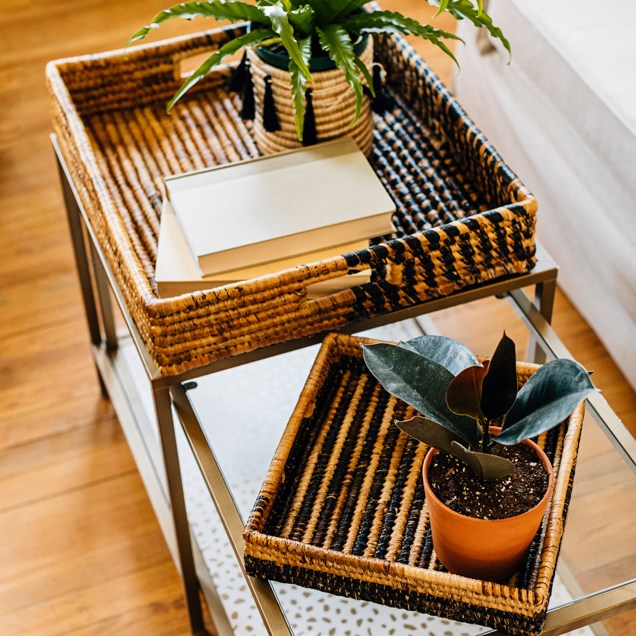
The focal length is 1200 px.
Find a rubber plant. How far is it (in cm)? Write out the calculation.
Position in the image: (476, 397)
Edges: (372, 374), (571, 412)
Span in pixels = √((571 - 372)² + (412 - 374)²) = 203 px
Actual span ≈ 17.6 cm
Depth = focal length × actual span / span in pixels = 1200 × 17.6 / 203 = 104.0 cm
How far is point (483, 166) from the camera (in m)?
1.40
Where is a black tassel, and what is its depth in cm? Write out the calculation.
Position in the image: (247, 95)
Edges: (246, 60), (247, 118)
Span in pixels = √((247 - 246)² + (118 - 60)²) = 58 px
Actual span ≈ 7.2 cm
Depth = focal length × actual span / span in pixels = 1200 × 7.2 / 58 = 149.0 cm
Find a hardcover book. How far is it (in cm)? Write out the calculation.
Position in the image: (279, 206)
Edges: (180, 221), (384, 188)
Span in pixels = √((384 - 180)² + (221 - 188)²) = 207 px
Actual span ≈ 23.6 cm
Depth = focal length × actual span / span in pixels = 1200 × 23.6 / 207 = 136.8 cm
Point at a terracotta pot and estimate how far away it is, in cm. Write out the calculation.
Position in the image: (483, 535)
Edges: (433, 545), (541, 518)
Span in pixels = √((541 - 433)² + (545 - 518)²) = 111 px
Actual span ≈ 9.9 cm
Depth = focal length × actual span / span in pixels = 1200 × 9.9 / 111 = 107.0 cm
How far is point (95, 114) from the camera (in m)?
1.62
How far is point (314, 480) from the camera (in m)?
1.20
